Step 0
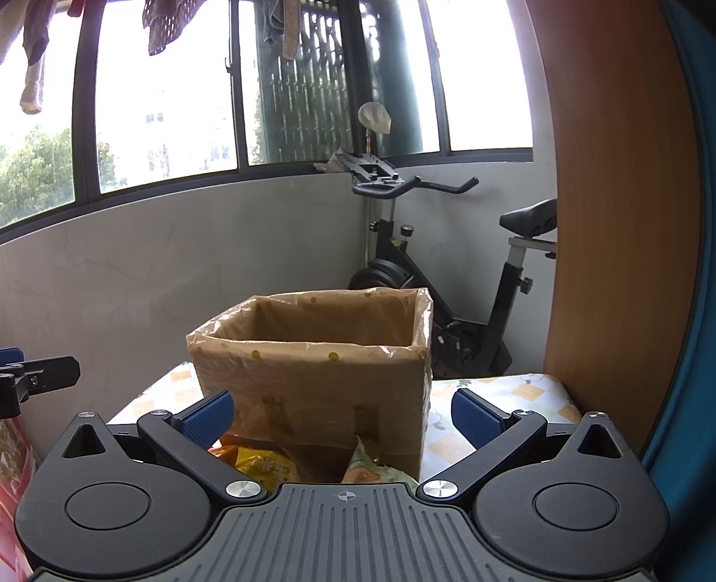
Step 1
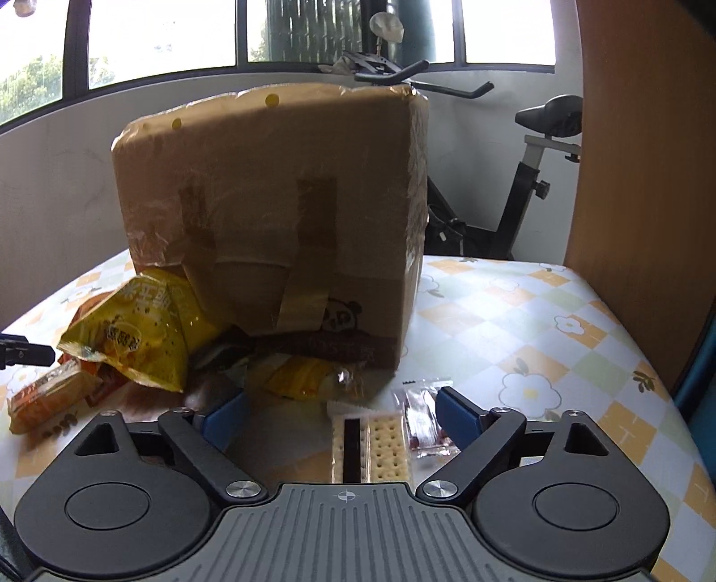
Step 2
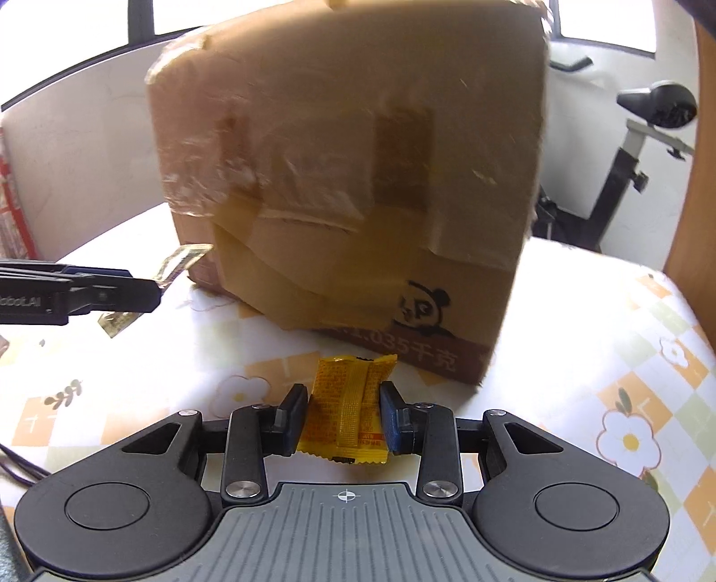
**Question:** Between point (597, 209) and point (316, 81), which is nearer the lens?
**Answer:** point (316, 81)

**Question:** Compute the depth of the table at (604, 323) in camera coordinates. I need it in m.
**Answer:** 0.25

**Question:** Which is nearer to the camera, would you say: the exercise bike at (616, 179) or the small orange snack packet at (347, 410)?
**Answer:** small orange snack packet

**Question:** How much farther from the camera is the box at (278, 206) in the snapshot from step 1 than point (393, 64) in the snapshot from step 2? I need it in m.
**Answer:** 0.12

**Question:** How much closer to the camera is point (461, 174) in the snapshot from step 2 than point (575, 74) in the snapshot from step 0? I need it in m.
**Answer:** 0.26

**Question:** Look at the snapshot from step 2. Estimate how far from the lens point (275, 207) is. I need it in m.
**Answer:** 0.20

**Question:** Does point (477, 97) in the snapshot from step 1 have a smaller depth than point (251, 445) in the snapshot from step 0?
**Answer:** no

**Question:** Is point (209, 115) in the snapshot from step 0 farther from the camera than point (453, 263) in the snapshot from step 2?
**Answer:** yes

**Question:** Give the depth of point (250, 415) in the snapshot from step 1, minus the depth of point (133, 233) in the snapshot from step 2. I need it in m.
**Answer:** -0.23

